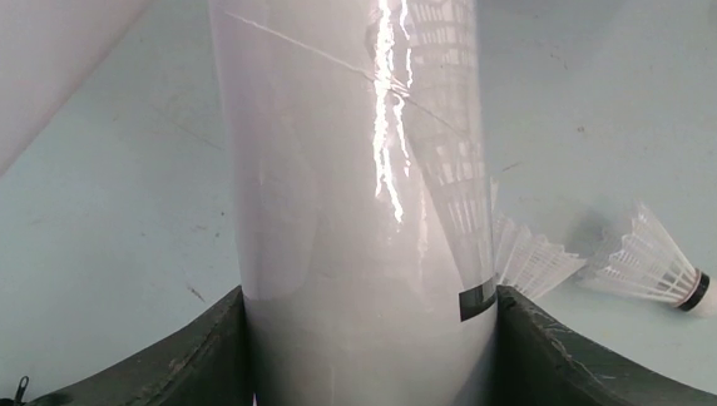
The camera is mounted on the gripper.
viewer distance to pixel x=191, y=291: 43 centimeters
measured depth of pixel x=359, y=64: 11 centimeters
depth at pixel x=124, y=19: 57 centimeters
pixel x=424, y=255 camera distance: 11 centimeters
